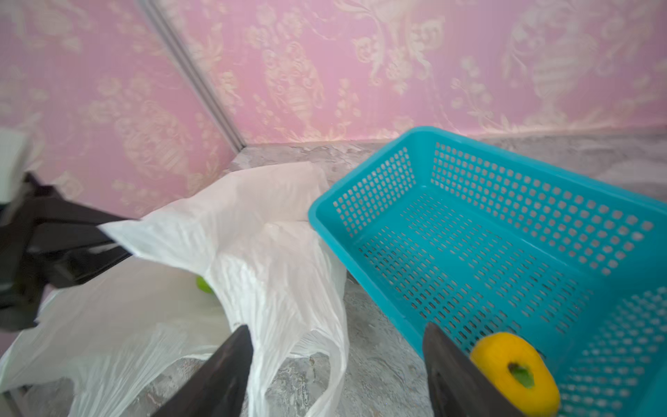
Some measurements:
Q1. Is the point at (470, 54) set back farther from the camera than the point at (291, 54)?
1. No
2. Yes
A1. 1

Q2. Of the two, the point at (93, 248) and the point at (195, 125), which is closest to the camera?
1. the point at (93, 248)
2. the point at (195, 125)
A2. 1

Q3. Compared with the point at (81, 130), is the point at (557, 221) farther from the camera?
1. Yes
2. No
A3. 2

Q4. Calculate the distance from the point at (557, 221) to the point at (291, 54).
1. 59.4 centimetres
2. 93.2 centimetres
3. 146.1 centimetres
4. 229.1 centimetres
A4. 1

Q5. does the point at (432, 103) exceed 30 centimetres in distance from the camera
1. No
2. Yes
A5. 2

Q6. Tell me how far it is between the point at (195, 125) and the point at (432, 103).
1. 47.7 centimetres
2. 32.6 centimetres
3. 69.8 centimetres
A6. 3

Q7. What distance is there between the point at (81, 130) and the point at (93, 248)?
1. 25.9 centimetres
2. 13.1 centimetres
3. 6.6 centimetres
4. 51.3 centimetres
A7. 4

